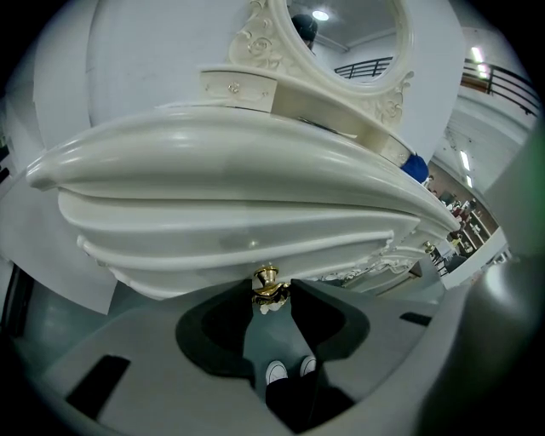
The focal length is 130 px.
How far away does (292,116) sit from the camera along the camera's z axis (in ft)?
0.994
